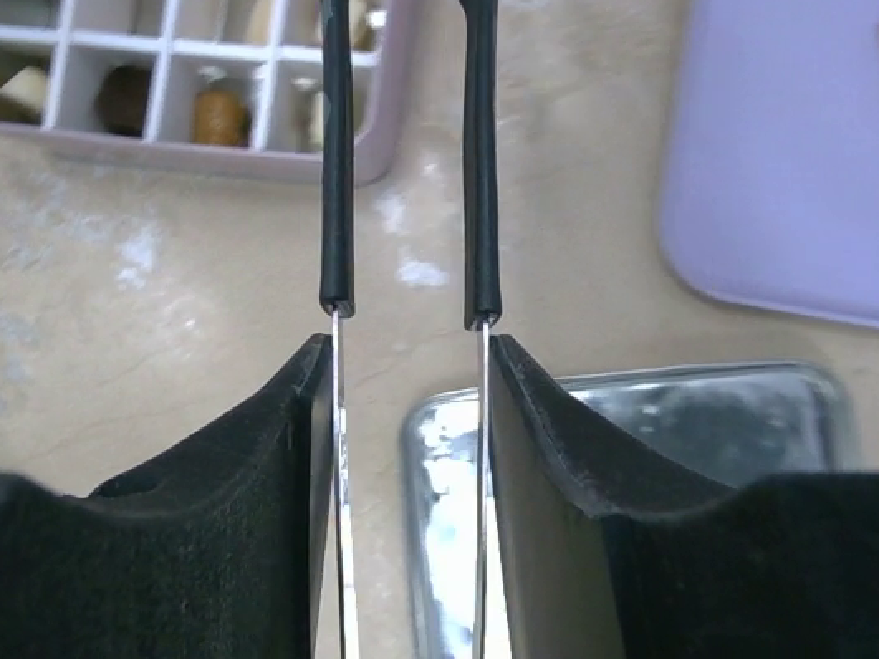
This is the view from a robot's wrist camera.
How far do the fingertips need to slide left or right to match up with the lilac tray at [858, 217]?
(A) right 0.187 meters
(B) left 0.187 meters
A

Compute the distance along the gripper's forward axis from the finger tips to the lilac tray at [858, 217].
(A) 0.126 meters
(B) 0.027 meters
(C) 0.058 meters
A

